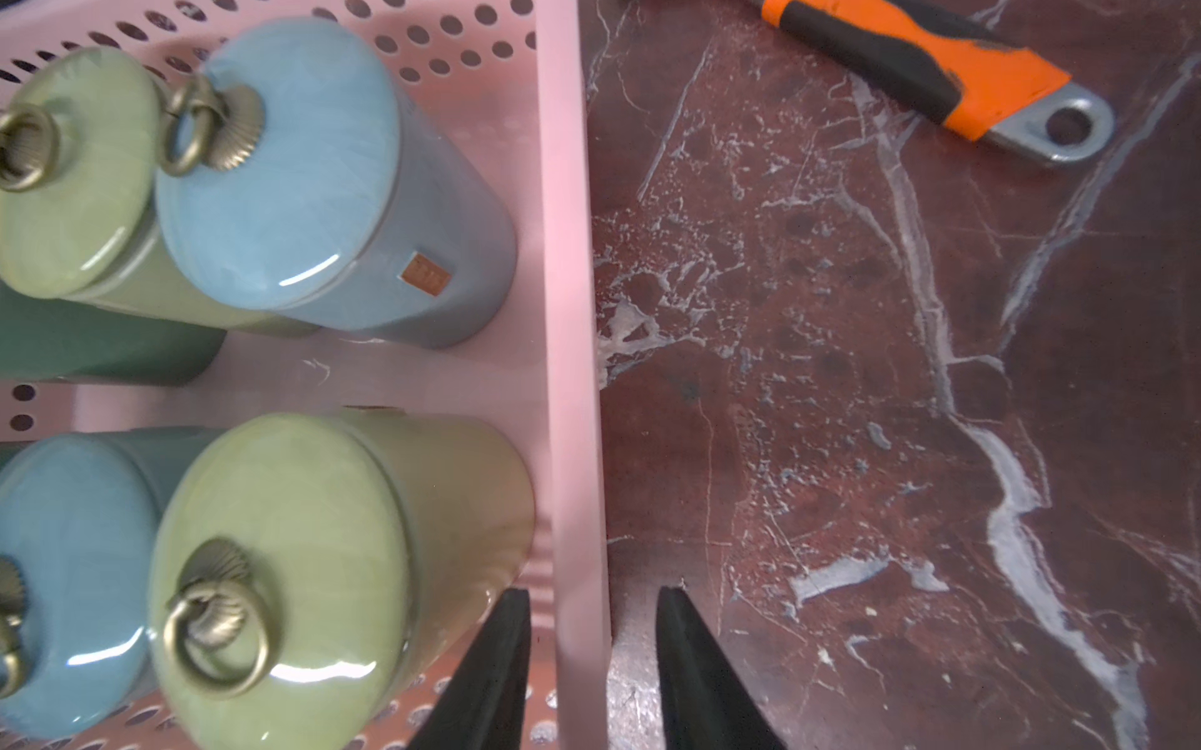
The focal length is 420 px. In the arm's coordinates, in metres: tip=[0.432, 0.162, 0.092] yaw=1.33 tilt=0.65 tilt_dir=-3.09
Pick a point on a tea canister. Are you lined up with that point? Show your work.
Tea canister: at (331, 217)
Spot straight below the gripper: (592, 609)
Error right in the picture ≈ -0.062 m
Error up in the picture ≈ 0.085 m
Picture right, in the arm's axes = (cos(yaw), sin(yaw)) = (cos(1.33), sin(1.33)) = (0.238, 0.971)
Picture up, in the arm's axes = (-sin(yaw), cos(yaw)) = (-0.971, 0.238)
Move = error right · picture right + error up · picture up = -0.062 · (0.238, 0.971) + 0.085 · (-0.971, 0.238) = (-0.097, -0.040) m
New position = tip + move = (0.432, 0.162) + (-0.097, -0.040) = (0.335, 0.122) m
Length of the move = √((-0.097)² + (-0.040)²) = 0.105 m
Lined up (within 0.02 m)? 0.105 ≥ 0.02, so no
